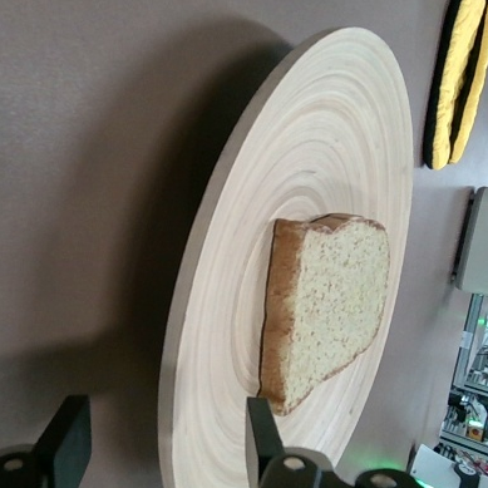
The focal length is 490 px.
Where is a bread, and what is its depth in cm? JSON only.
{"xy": [328, 266], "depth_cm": 30.5}
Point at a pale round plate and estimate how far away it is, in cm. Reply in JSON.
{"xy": [320, 144], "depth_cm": 28.7}
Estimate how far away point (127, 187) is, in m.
0.197
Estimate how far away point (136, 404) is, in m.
0.232
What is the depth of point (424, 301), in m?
0.872
